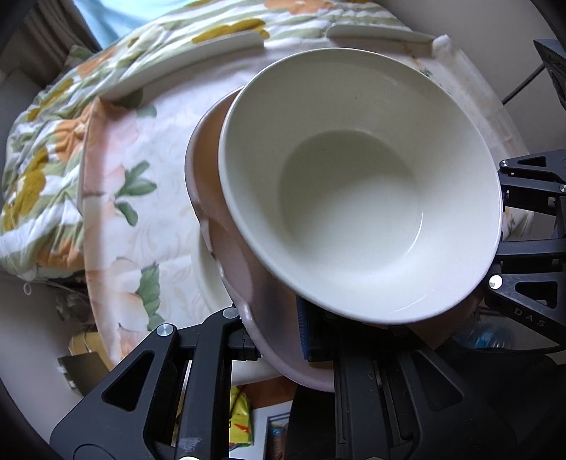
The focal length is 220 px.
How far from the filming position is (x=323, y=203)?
10.5 cm

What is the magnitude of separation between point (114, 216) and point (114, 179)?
4.7cm

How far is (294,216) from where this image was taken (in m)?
0.103

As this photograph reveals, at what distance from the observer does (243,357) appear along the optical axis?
68mm

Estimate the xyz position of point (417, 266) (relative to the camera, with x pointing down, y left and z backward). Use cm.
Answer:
(2.3, -6.2, -8.6)

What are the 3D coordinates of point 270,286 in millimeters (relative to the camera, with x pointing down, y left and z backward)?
(26, 5, -79)

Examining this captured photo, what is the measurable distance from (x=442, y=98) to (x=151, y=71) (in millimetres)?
332

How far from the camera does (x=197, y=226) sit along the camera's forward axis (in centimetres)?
18.9

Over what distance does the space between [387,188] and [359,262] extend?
4.2 cm

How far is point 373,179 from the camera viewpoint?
10.8 cm

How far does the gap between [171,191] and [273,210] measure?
0.148 m

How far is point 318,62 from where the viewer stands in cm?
8.4

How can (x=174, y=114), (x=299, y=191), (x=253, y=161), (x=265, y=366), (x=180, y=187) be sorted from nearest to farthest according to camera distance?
(x=253, y=161), (x=299, y=191), (x=265, y=366), (x=180, y=187), (x=174, y=114)

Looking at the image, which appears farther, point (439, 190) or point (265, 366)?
point (265, 366)

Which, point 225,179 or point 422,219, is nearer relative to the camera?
point 225,179

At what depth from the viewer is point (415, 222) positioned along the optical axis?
10.2cm

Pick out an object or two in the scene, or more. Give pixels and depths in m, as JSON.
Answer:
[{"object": "pink dish", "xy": [226, 243], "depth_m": 0.073}]

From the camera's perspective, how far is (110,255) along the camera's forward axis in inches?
7.00
